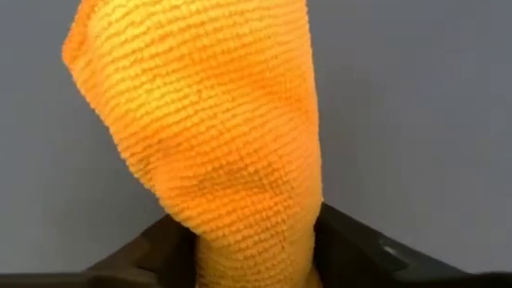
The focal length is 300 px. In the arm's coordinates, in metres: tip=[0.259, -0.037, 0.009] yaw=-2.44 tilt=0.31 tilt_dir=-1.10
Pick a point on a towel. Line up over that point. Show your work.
Towel: at (213, 139)
Where the gripper would land: (252, 213)
Offset right in the image ~ -0.016 m
Offset up in the image ~ 0.026 m
Image right, in the arm's axes = (cos(yaw), sin(yaw)) = (cos(-2.44), sin(-2.44)) = (-0.764, -0.645)
Image up, in the arm's axes = (-sin(yaw), cos(yaw)) = (0.645, -0.764)
Move = offset right * image right + offset up * image up = -0.016 * (-0.764, -0.645) + 0.026 * (0.645, -0.764) = (0.029, -0.010) m
Target = tip + move = (0.259, -0.037) + (0.029, -0.010) = (0.288, -0.047) m
Distance to move = sqrt(0.029**2 + (-0.010)**2) = 0.031 m
Lined up already (within 0.02 m)? 0.031 >= 0.02, so no
